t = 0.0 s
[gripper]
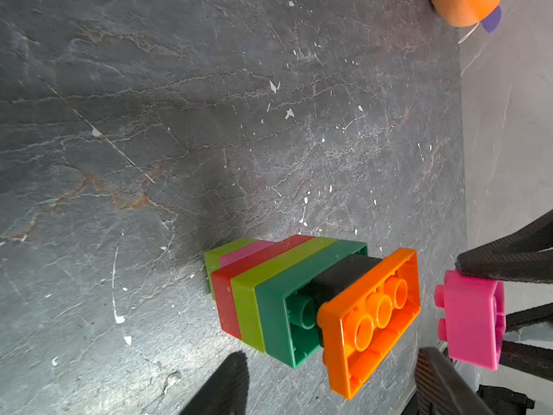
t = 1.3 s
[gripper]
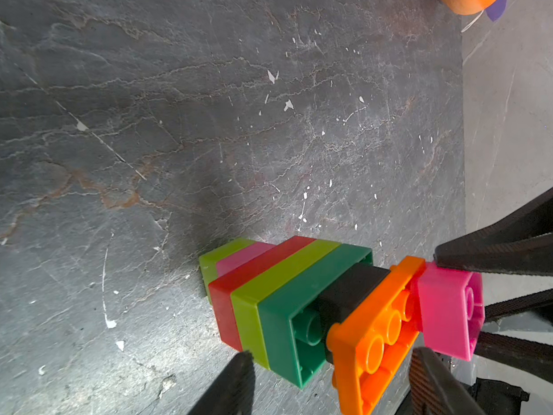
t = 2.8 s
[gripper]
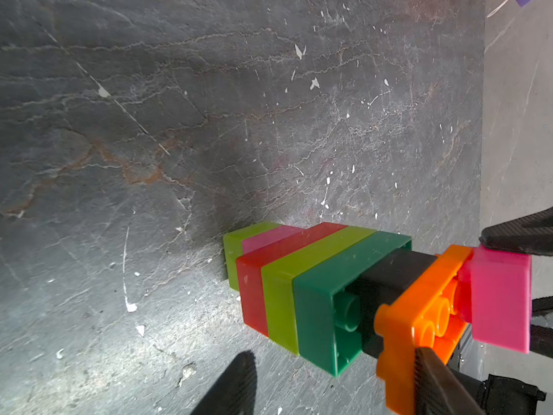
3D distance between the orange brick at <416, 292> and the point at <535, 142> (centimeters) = 67.5
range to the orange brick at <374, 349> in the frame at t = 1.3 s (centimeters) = 9.5
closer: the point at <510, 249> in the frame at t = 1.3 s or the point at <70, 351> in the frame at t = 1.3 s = point at <510, 249> in the frame at t = 1.3 s
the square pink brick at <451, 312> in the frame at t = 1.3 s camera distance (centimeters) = 11.1
